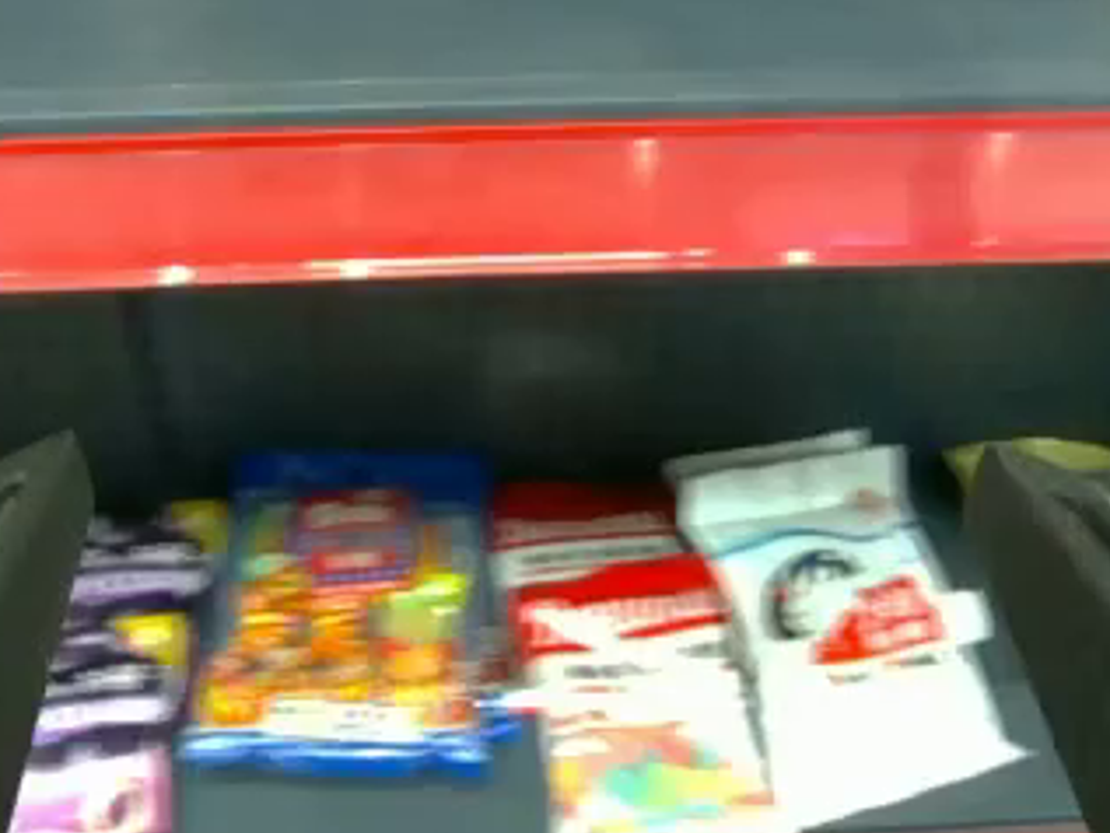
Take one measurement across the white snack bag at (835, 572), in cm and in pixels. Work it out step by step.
True span ~ 22.5 cm
Edges: (792, 447), (912, 795)
Span in the image = sqrt((912 - 792)**2 + (795 - 447)**2) = 368 px
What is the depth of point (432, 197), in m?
0.31
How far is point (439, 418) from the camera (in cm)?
77.2
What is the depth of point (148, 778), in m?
0.62
